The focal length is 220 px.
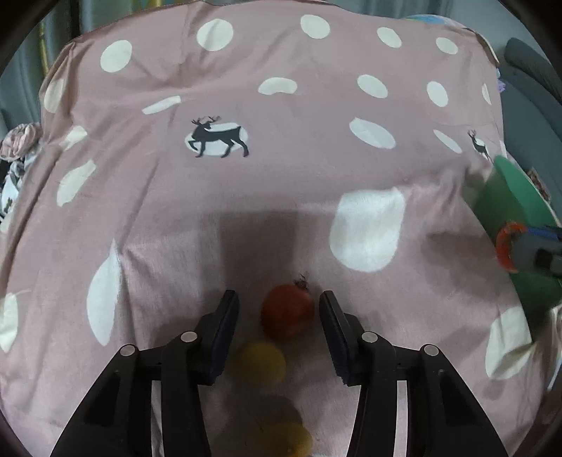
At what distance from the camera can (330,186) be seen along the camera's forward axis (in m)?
0.178

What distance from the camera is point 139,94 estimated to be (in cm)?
26.2

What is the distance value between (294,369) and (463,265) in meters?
0.161

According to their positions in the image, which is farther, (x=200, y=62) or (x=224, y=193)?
(x=200, y=62)

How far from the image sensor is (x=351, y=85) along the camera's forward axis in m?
0.318

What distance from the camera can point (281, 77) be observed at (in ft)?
1.019

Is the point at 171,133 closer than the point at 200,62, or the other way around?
the point at 171,133

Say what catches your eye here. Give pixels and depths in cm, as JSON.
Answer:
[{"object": "red tomato", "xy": [287, 310], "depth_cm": 10.0}, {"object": "pink dotted cloth", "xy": [281, 175], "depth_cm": 17.8}]

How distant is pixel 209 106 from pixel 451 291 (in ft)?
1.178

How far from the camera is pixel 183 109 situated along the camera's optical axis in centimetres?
25.5

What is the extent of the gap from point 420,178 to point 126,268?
0.780ft

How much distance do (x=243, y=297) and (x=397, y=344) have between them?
0.103m

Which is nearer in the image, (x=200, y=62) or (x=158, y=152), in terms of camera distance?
(x=158, y=152)

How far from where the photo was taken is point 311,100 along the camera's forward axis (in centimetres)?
28.0

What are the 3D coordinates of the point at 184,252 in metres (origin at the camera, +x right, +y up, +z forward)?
(-0.053, -0.007, 0.112)

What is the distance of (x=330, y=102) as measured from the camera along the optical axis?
28.0 centimetres

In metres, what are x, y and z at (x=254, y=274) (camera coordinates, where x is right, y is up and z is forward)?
(-0.014, -0.020, 0.122)

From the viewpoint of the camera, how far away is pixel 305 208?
5.05 inches
